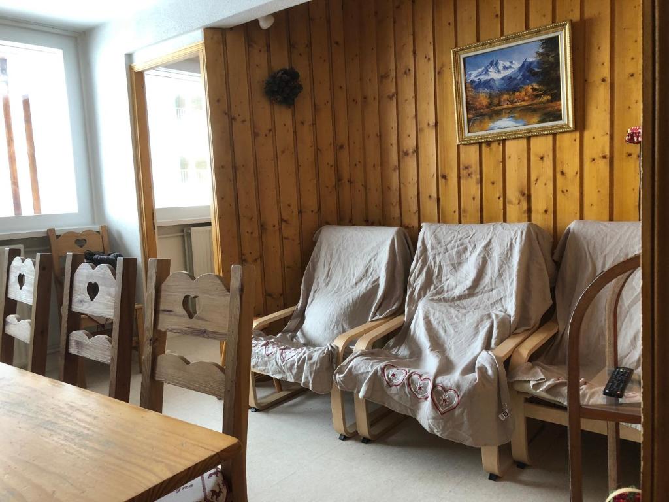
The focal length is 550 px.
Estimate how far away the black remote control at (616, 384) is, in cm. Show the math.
Edge pixels: (626, 367), (611, 397)
True size parallel to the image plane ≈ 9.2 cm
Size in the image = √((626 - 611)² + (397 - 367)²) = 34 px
Distance from the camera = focal length × true size / size in the image = 550 × 9.2 / 34 = 148.8 cm
